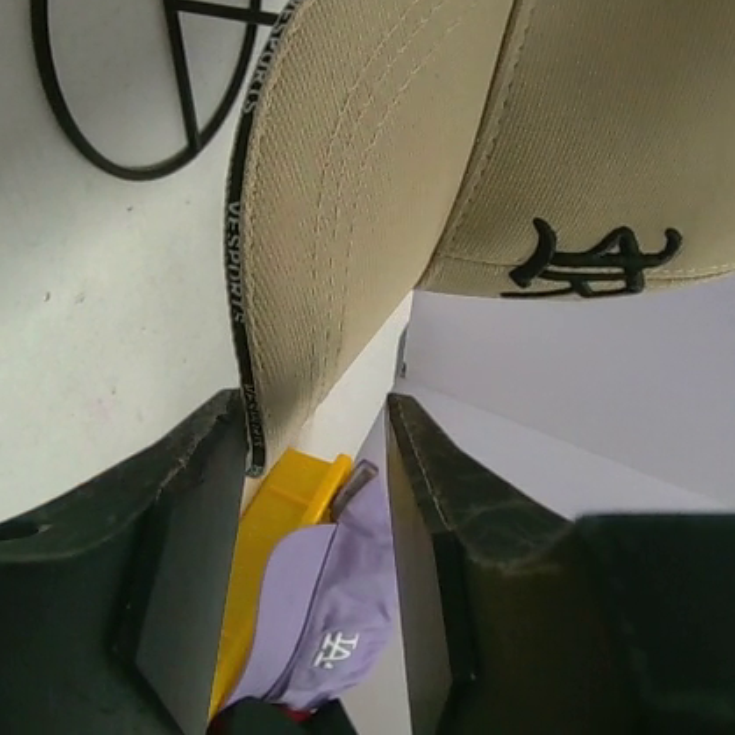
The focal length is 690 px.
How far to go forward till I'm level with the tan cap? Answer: about 0.061 m
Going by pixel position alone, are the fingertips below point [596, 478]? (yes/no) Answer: no
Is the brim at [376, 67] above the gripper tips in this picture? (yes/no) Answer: yes
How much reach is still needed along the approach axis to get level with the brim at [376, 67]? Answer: about 0.034 m
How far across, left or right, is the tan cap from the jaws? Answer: right by 0.050 m
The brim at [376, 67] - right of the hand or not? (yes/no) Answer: yes
